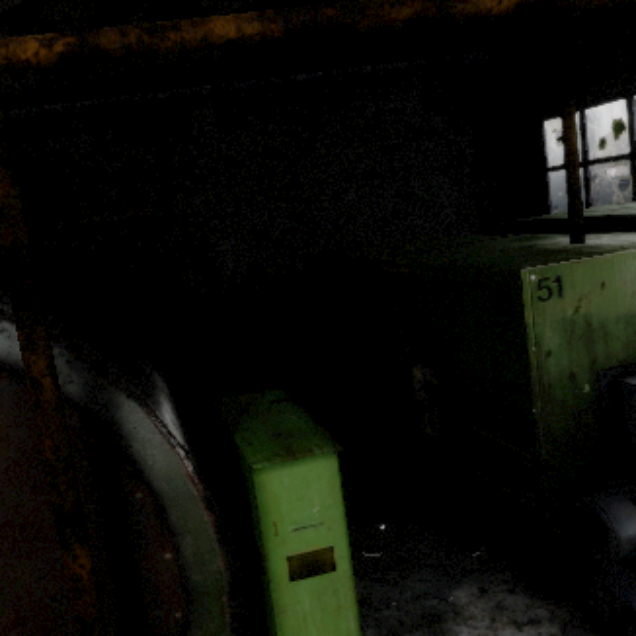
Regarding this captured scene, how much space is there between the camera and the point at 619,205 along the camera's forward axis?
39.0 feet

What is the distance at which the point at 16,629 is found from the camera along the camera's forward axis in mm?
2901

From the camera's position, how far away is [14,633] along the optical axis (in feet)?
9.52

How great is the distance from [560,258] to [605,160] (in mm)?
9504

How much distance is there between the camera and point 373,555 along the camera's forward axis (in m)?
6.87

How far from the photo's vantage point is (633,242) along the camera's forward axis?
6.13 meters

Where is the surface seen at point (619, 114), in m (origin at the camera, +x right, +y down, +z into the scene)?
(11.48, -8.02, 26.77)

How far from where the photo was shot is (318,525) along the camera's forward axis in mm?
3412

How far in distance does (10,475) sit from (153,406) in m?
0.75

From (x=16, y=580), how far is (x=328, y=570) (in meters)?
1.63

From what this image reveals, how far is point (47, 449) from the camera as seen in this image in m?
2.49

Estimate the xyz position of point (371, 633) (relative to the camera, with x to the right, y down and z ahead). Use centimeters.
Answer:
(41, 278, 566)

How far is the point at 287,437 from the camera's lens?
3580mm

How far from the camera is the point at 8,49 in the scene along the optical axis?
7.42 feet

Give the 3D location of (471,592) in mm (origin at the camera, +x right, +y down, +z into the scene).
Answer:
(1352, 2571, 6164)
